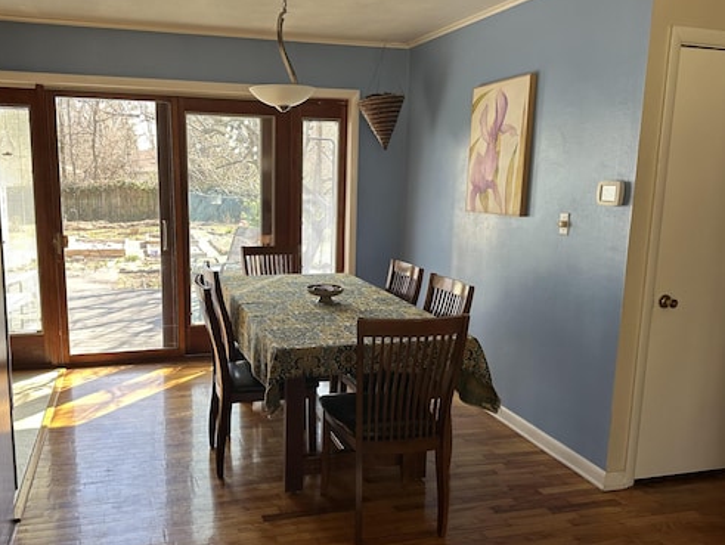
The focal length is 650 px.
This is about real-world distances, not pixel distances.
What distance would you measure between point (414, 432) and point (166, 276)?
2.99 m

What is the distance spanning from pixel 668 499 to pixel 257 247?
9.76 ft

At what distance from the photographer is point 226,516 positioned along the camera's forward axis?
276 centimetres

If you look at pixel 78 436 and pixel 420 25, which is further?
pixel 420 25

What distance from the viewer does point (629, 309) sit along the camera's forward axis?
10.2 feet

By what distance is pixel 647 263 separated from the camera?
310 cm

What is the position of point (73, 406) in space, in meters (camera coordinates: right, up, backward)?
(-1.82, -0.84, -3.98)

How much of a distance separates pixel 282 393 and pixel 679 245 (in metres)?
1.97

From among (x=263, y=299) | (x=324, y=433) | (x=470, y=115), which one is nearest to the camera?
(x=324, y=433)

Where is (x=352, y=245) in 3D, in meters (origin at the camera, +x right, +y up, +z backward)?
(-0.09, 0.21, -5.33)

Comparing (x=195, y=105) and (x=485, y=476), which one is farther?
(x=195, y=105)

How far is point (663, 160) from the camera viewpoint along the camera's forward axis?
3041mm

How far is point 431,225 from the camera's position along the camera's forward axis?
196 inches

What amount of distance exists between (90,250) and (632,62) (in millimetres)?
3743

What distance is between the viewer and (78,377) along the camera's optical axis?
456 cm

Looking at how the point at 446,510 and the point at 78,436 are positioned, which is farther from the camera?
the point at 78,436

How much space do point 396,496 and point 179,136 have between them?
3.14m

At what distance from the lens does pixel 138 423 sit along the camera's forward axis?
3.73 meters

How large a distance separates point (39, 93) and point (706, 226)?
419 centimetres

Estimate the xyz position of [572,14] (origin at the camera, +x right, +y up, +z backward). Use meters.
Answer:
(1.06, 1.31, -3.46)

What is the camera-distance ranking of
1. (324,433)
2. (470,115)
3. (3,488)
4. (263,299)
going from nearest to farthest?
(3,488) < (324,433) < (263,299) < (470,115)

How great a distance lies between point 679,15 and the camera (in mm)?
2991

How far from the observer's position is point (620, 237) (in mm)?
3101
